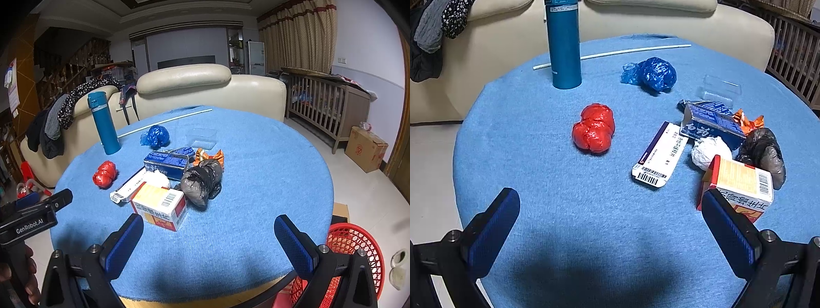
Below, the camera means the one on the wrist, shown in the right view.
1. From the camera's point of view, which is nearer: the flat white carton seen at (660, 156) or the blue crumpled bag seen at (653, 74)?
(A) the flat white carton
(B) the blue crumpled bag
A
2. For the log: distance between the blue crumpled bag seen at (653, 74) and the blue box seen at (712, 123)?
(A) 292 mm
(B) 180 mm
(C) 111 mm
B
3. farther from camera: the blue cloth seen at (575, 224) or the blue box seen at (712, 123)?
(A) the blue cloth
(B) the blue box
B
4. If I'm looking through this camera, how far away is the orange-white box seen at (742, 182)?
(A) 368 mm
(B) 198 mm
B
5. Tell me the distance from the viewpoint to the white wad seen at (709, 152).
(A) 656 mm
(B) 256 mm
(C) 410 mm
B
